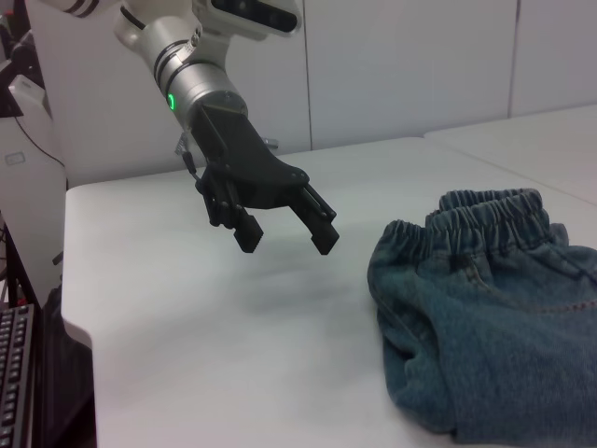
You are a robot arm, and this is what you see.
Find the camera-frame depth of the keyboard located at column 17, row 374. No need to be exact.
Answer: The camera is 75 cm from the keyboard located at column 17, row 374.
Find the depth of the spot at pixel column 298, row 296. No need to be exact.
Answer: The camera is 51 cm from the spot at pixel column 298, row 296.
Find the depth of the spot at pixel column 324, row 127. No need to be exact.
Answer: The camera is 96 cm from the spot at pixel column 324, row 127.
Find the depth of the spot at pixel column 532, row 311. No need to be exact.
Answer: The camera is 43 cm from the spot at pixel column 532, row 311.
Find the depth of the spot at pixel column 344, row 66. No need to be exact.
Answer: The camera is 93 cm from the spot at pixel column 344, row 66.
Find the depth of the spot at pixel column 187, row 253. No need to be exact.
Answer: The camera is 61 cm from the spot at pixel column 187, row 253.
